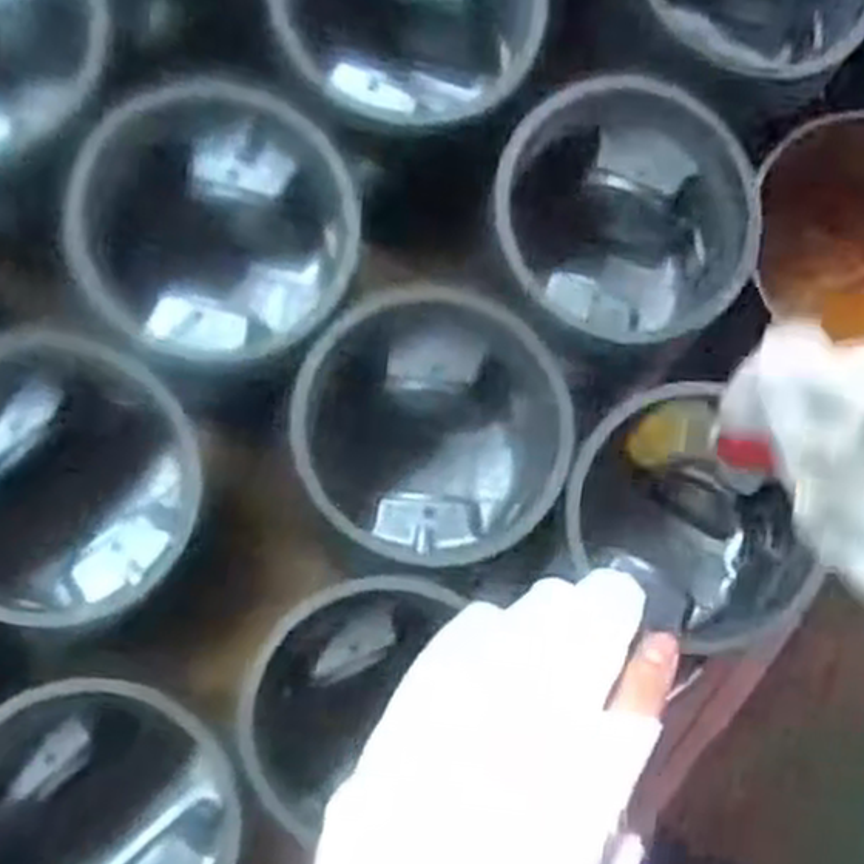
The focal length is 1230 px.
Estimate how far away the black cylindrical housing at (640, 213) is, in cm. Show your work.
Endpoints: (623, 74), (625, 353)
Physical size: about 10.0 cm
Apparent size = sqrt((625 - 623)^2 + (353 - 74)^2) = 279 px
Distance from the camera = focal length * physical size / apparent size = 1230 * 10.0 / 279 = 44.1 cm
